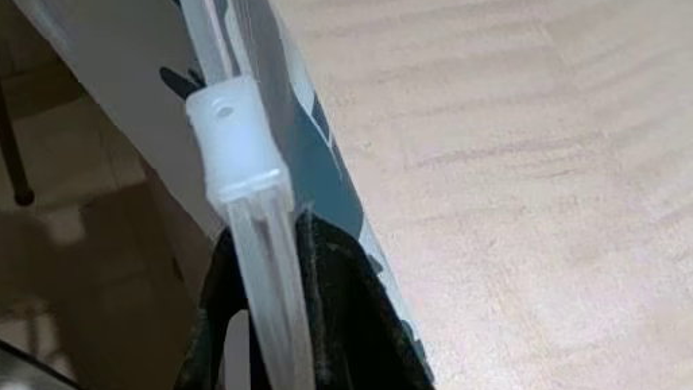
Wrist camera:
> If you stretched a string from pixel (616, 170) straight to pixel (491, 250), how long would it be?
1.9 in
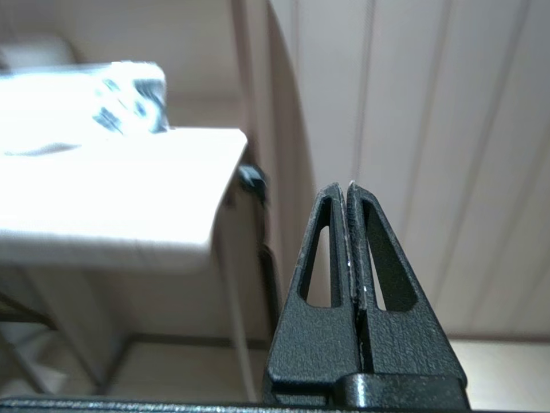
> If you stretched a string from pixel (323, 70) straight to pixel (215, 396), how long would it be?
34.3 in
